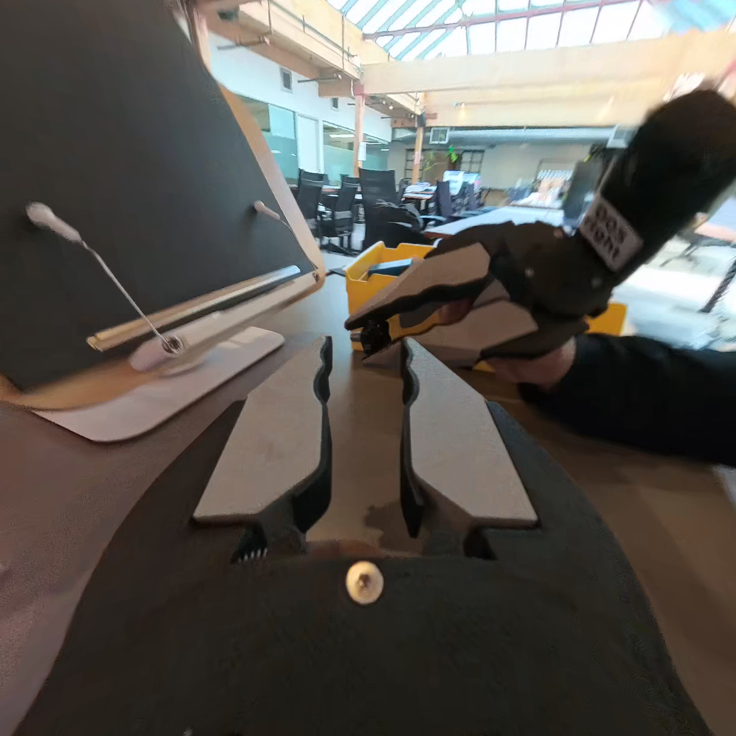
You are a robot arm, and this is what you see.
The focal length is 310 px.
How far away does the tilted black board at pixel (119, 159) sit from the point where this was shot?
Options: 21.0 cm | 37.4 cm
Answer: 21.0 cm
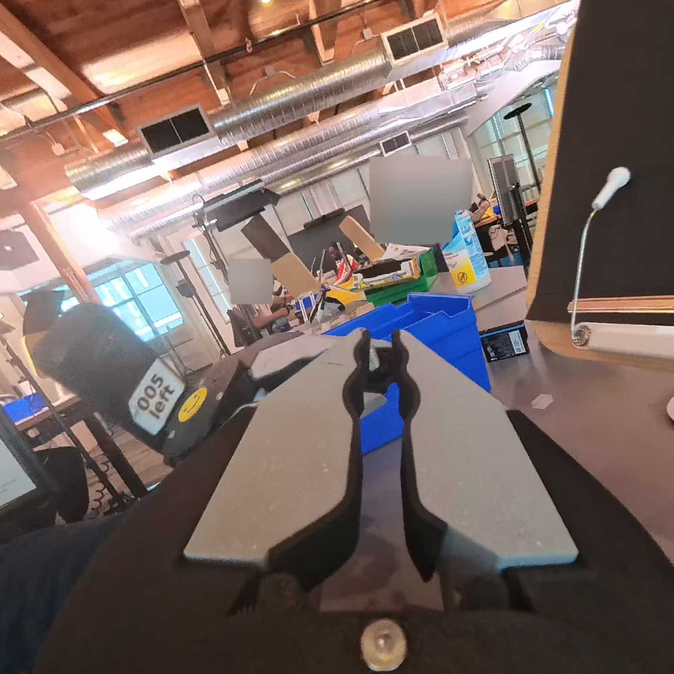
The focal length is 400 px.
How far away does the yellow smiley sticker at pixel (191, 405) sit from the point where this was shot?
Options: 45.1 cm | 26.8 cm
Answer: 26.8 cm
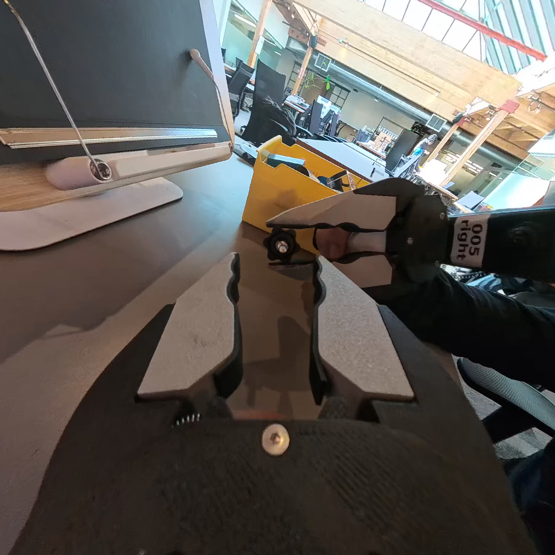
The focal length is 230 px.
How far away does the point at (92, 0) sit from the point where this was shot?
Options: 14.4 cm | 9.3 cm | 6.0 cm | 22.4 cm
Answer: 14.4 cm
